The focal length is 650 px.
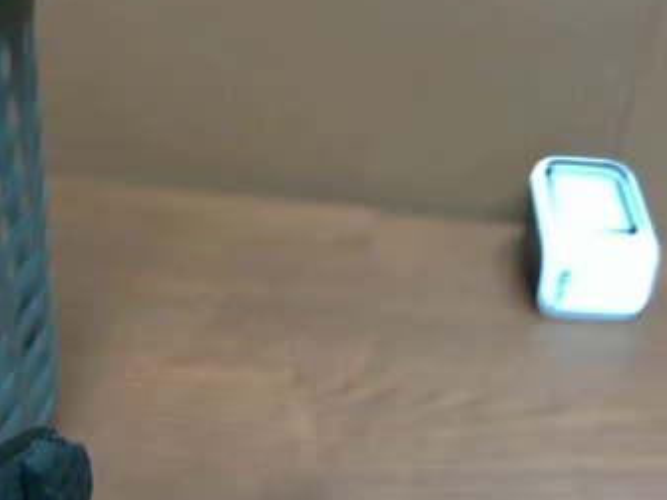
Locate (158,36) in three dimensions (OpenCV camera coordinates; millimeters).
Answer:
(-169, -208, 640)

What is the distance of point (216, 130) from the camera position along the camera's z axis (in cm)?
68.0

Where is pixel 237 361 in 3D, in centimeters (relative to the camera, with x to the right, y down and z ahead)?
(-6.7, 7.9, 46.7)

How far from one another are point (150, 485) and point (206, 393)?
0.251 ft

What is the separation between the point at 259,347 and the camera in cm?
47.9

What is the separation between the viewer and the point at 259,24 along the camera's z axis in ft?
2.010

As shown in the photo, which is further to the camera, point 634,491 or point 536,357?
point 536,357

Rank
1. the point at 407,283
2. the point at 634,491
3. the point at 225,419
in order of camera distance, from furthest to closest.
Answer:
the point at 407,283
the point at 225,419
the point at 634,491

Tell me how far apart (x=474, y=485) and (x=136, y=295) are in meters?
0.304

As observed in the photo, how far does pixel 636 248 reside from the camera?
0.492 meters

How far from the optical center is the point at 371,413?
42.6 cm

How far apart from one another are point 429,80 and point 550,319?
0.250m

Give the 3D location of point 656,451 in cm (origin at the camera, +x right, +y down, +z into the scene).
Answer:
(20.6, 12.8, 39.8)

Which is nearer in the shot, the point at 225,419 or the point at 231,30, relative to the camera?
the point at 225,419

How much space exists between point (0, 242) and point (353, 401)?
0.237 m

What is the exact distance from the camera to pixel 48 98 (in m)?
0.700

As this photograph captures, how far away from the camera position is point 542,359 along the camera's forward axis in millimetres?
471

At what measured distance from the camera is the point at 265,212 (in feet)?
2.153

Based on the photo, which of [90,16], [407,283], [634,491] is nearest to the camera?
[634,491]

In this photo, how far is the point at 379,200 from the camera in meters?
0.681

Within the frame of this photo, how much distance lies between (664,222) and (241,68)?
17.61 inches

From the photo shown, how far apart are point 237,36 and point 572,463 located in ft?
1.550
